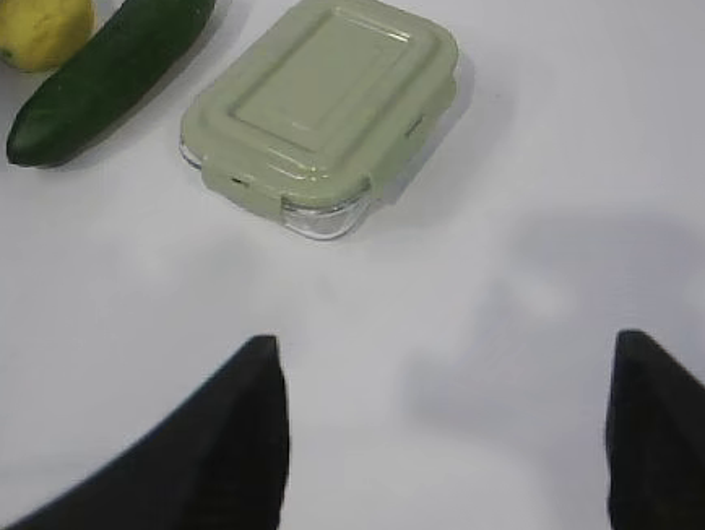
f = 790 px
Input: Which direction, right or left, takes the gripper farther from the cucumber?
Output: right
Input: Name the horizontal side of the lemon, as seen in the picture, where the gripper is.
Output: right
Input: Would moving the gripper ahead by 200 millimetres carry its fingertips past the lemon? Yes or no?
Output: no
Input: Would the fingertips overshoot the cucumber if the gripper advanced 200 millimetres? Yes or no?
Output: no
